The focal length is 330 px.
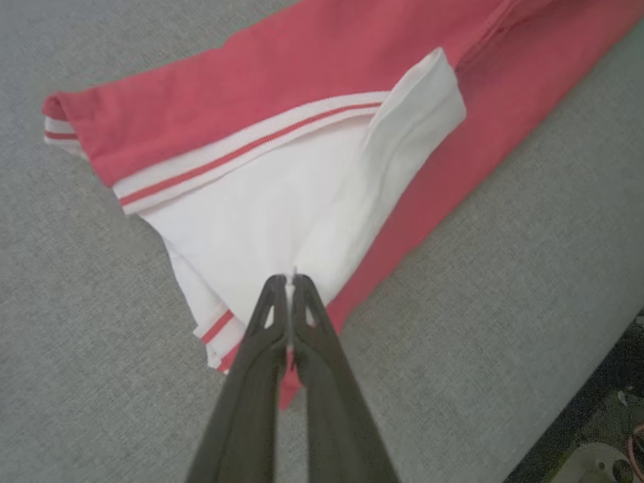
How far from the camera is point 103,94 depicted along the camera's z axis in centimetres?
15.6

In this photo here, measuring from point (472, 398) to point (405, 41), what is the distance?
0.635ft

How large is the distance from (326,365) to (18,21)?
1.016 ft

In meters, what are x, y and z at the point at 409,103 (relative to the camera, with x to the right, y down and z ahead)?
(0.034, -0.054, 0.134)

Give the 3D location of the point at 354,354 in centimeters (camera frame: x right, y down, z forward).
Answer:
(1.6, 5.5, 16.0)

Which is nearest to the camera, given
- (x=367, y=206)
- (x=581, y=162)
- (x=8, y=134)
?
(x=367, y=206)

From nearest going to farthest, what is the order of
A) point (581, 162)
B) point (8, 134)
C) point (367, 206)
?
point (367, 206) < point (8, 134) < point (581, 162)

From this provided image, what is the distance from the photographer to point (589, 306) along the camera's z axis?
198 mm

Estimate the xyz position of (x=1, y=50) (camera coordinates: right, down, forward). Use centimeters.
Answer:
(-21.1, -12.8, 19.3)

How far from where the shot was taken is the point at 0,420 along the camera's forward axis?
126mm

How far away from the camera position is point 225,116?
0.546 ft

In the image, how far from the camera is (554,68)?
8.29 inches

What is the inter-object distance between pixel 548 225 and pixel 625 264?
0.061 meters

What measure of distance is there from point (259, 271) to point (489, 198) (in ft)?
0.447

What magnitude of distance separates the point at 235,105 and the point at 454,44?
128mm

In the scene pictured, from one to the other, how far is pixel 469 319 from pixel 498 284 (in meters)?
0.026

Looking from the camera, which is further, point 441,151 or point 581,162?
point 581,162

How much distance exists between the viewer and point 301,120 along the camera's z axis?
16.8 centimetres

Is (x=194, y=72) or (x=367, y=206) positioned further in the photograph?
(x=194, y=72)

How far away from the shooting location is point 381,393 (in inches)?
6.25

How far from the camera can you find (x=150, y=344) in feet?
0.474

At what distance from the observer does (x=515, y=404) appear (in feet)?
0.579

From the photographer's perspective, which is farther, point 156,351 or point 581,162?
point 581,162
